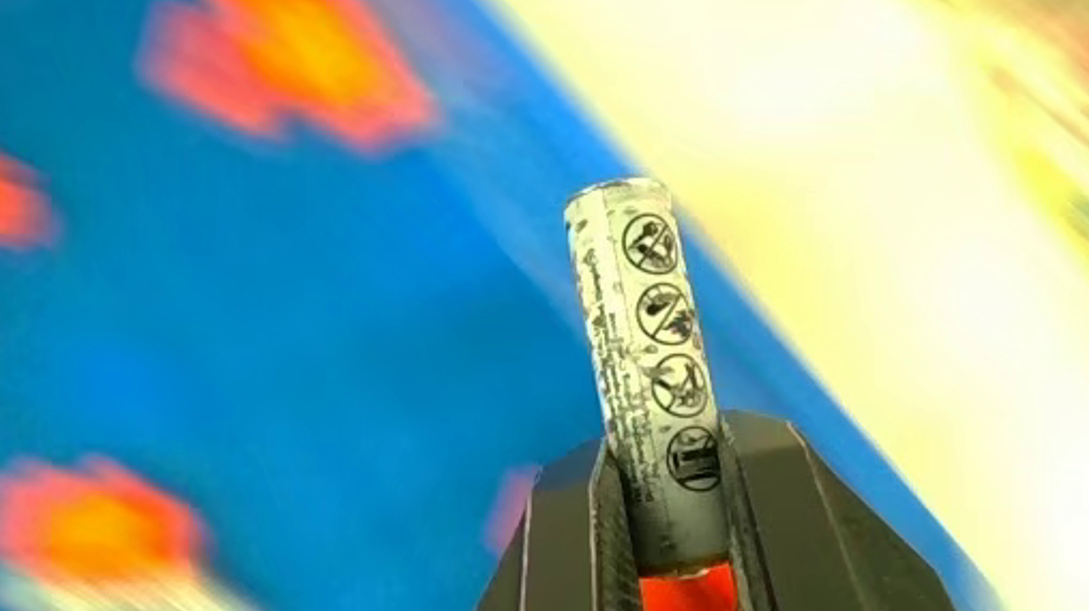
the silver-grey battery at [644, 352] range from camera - 100 mm
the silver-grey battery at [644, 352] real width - 13 mm
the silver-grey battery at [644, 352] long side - 48 mm
